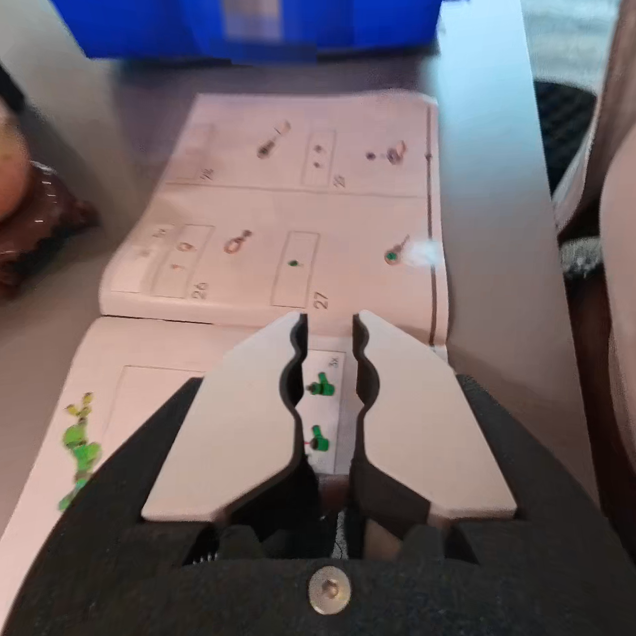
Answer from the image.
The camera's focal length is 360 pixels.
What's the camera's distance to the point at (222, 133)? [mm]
roughly 262mm
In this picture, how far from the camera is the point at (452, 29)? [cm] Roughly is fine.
roughly 31cm
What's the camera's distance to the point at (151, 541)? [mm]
roughly 58mm
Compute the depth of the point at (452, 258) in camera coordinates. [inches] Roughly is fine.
roughly 8in
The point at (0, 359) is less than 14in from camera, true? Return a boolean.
true
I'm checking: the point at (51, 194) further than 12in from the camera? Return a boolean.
false
